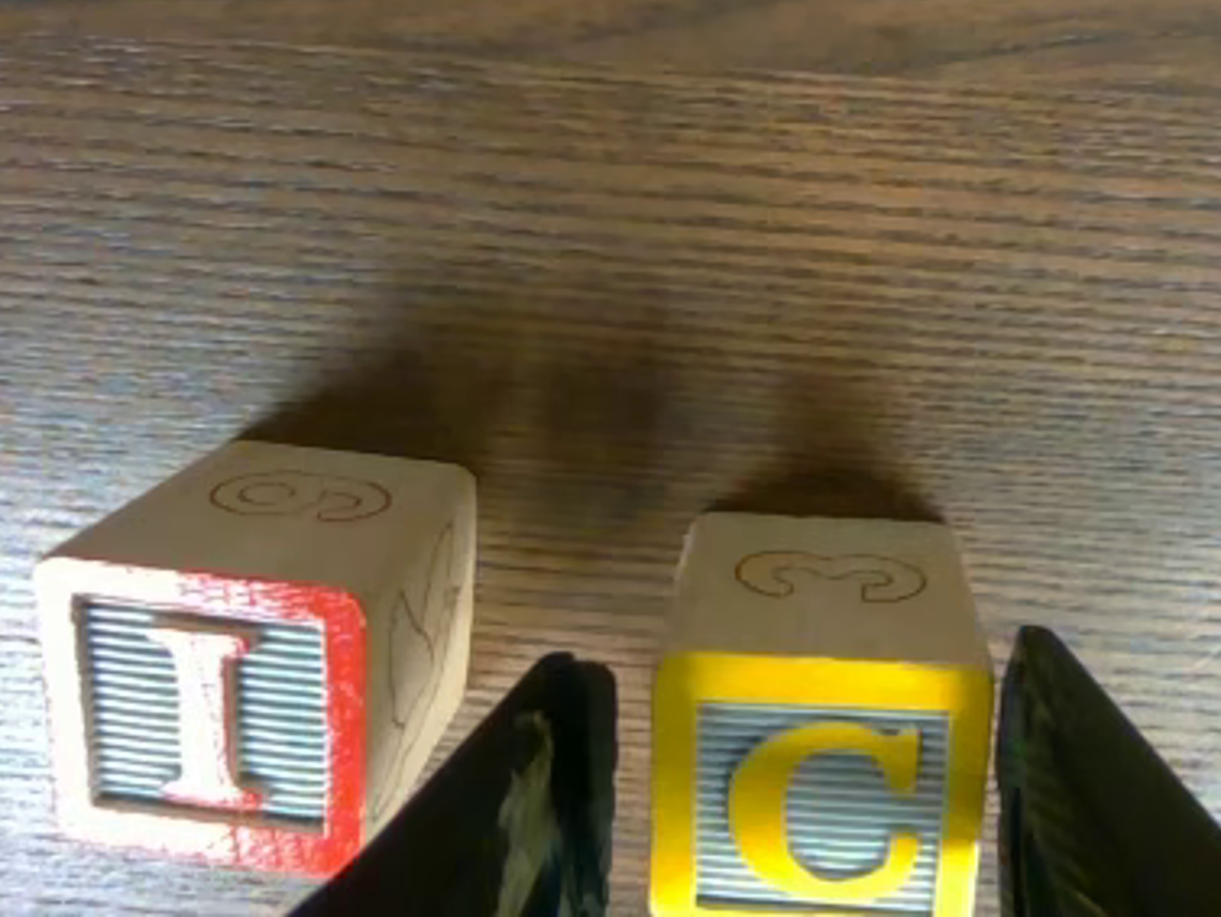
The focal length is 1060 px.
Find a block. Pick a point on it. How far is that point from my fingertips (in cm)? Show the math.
Where the fingertips would meet: at (759, 708), depth ~ 9.5 cm
Block: at (260, 597), depth ~ 9.2 cm
Ahead = object depth - fingertip depth = 9.2 - 9.5 = -0.3 cm
Right of the fingertips ~ -4.4 cm
Down from the fingertips ~ -1.1 cm
Straight-line distance = sqrt(ahead**2 + right**2 + down**2) = sqrt((-0.3)**2 + (-4.4)**2 + (-1.1)**2) = 4.5 cm
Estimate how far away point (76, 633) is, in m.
0.094
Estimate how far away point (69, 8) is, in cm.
11.0
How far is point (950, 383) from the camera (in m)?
0.115
